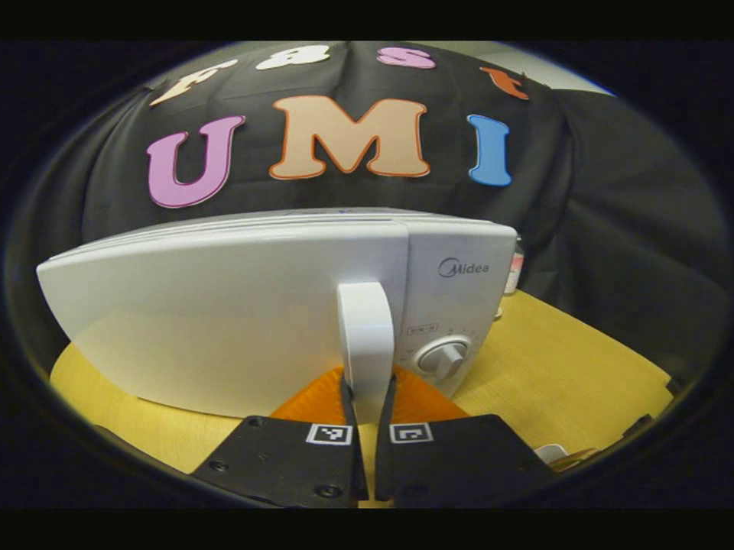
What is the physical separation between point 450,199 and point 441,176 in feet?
0.22

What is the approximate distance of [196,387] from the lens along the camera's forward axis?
0.14 metres

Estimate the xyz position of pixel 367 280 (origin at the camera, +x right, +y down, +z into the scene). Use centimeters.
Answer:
(0.0, 0.3, 11.8)

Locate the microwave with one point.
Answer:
(224, 321)

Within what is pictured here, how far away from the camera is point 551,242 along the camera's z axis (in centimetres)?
55.7

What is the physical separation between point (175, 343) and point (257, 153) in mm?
473

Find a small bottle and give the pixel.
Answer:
[514, 273]

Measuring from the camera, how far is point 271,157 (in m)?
0.43

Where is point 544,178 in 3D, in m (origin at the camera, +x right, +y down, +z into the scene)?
(0.490, -0.310, 0.495)

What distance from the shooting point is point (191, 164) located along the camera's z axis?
388mm

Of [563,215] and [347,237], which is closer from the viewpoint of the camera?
[347,237]

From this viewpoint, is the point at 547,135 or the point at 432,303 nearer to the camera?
the point at 432,303

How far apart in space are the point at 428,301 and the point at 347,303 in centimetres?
5.0

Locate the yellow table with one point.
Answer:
(568, 359)

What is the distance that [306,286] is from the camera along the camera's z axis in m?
0.12

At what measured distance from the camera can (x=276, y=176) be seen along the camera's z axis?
0.46 m

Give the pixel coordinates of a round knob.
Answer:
(445, 357)

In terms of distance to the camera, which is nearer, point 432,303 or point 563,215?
point 432,303

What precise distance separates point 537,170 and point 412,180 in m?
0.37

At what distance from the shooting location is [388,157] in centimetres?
49.4

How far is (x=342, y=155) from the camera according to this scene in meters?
0.47
